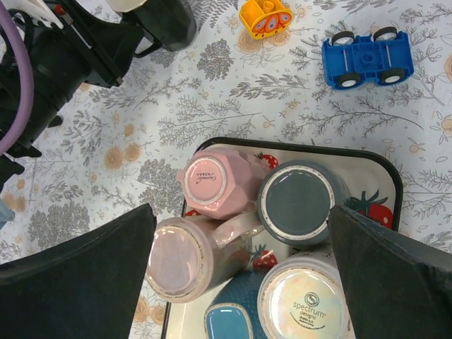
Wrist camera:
If the robot picked up the tray seen at 369,173, it would carry it to the blue mug seen at 232,321 by moving it to the left in the frame.
Since the tray seen at 369,173 won't move, the pink mug seen at 200,252 must go to the right in the image to meet it.
the on-screen vertical direction for getting the tray seen at 369,173 to the pink mug seen at 200,252 is down
Looking at the image, the blue mug seen at 232,321 is positioned relative to the tray seen at 369,173 in this vertical direction: down.
